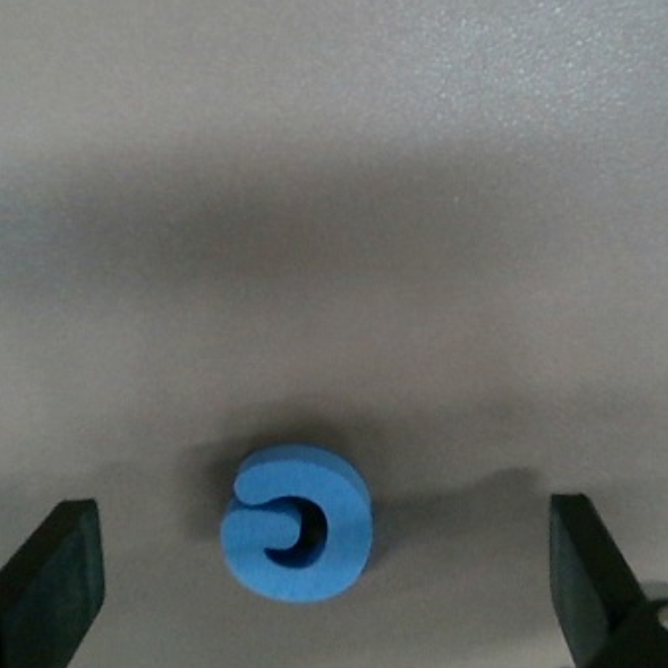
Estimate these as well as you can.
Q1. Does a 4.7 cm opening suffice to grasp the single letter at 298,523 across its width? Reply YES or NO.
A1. YES

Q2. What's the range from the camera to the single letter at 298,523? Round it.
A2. about 16 cm

